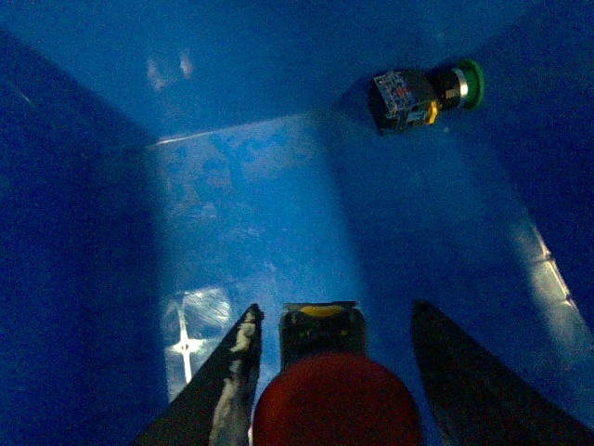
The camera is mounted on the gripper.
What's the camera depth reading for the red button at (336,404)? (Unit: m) 0.068
